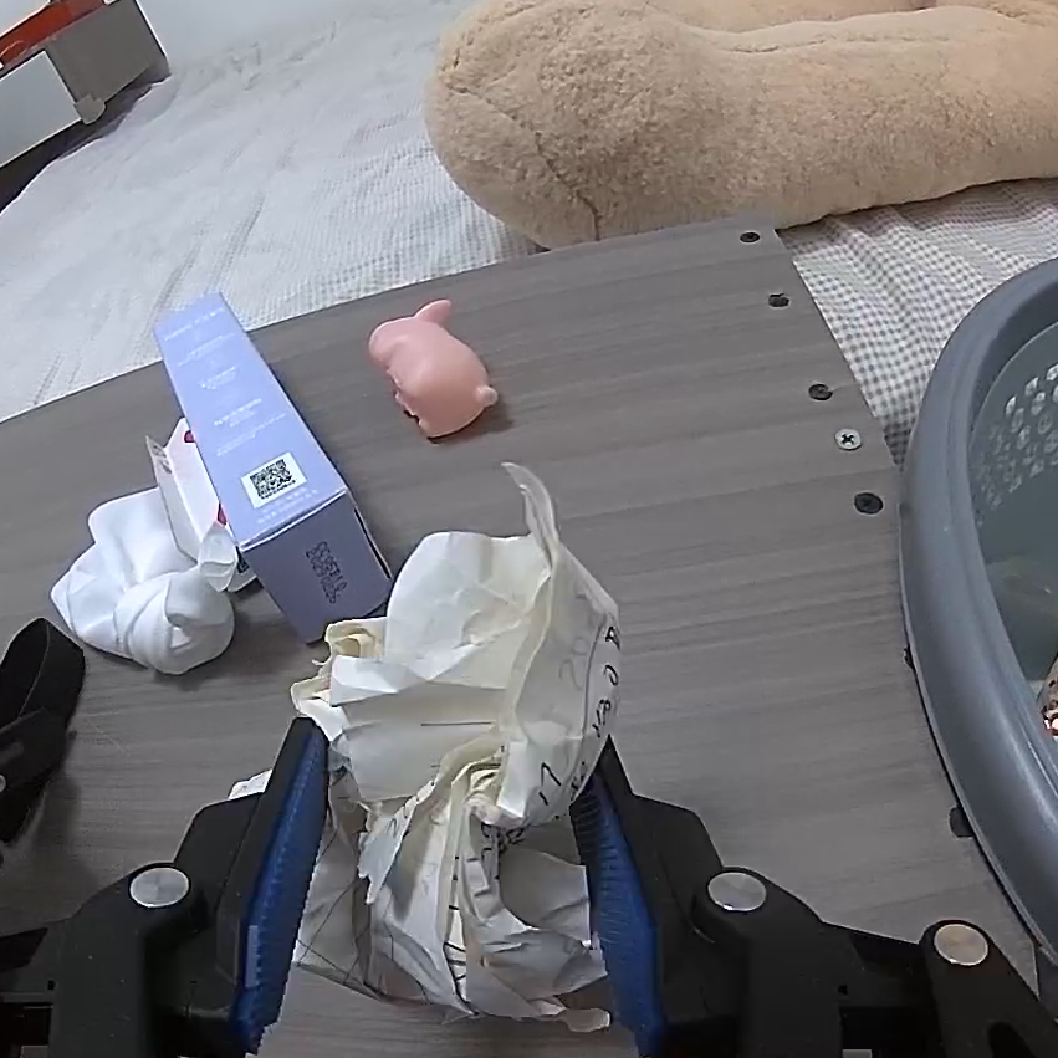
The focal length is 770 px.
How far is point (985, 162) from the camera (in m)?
0.359
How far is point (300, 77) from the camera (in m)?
1.041
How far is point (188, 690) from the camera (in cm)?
22.3
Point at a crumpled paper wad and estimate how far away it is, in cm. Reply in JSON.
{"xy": [478, 780], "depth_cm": 10.1}
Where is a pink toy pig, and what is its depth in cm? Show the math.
Location: (434, 376)
Edge pixels: (392, 394), (473, 349)
Apparent span = √((473 - 392)² + (394 - 349)²) = 93 px
True span ≈ 2.9 cm
Depth = focal length × true span / apparent span = 770 × 2.9 / 93 = 24.0 cm
